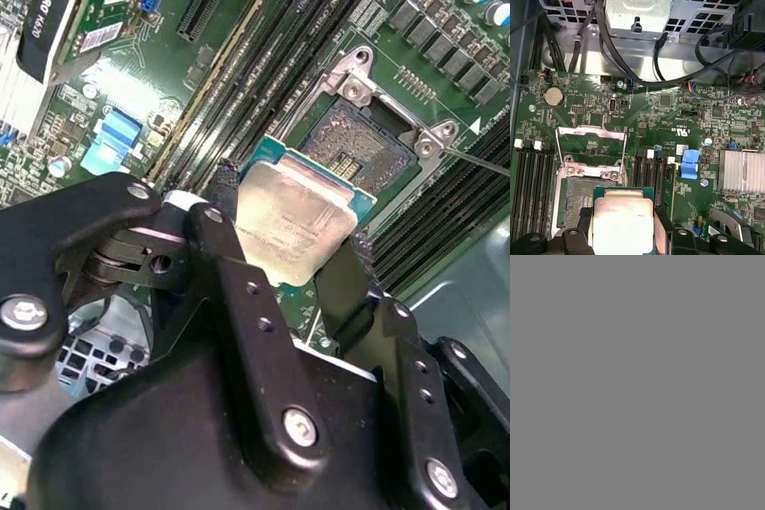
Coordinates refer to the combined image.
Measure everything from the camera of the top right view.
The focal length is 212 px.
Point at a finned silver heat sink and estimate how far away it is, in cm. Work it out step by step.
Location: (741, 169)
Endpoints: (741, 191), (743, 152)
Apparent size = √((743 − 741)² + (191 − 152)²) = 39 px
Actual size ≈ 4.1 cm
Distance = focal length × actual size / apparent size = 212 × 4.1 / 39 = 22.3 cm
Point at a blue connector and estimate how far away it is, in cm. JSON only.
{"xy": [690, 162], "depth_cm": 22.5}
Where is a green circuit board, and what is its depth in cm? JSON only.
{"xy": [601, 106], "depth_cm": 23.3}
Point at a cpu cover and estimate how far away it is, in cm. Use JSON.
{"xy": [591, 130], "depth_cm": 22.8}
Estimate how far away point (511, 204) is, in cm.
22.3
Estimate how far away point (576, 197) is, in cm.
22.3
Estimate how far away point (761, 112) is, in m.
0.232
